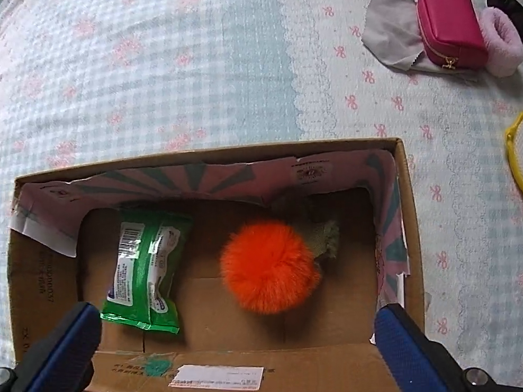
**What width must the gripper clear to close on the orange pom-pom (m)?**
About 0.066 m

**Please report the distance between the lens and the green packet. [m]**
About 0.272 m

**How far away from the viewer does the orange pom-pom sit (m)?**
About 0.230 m

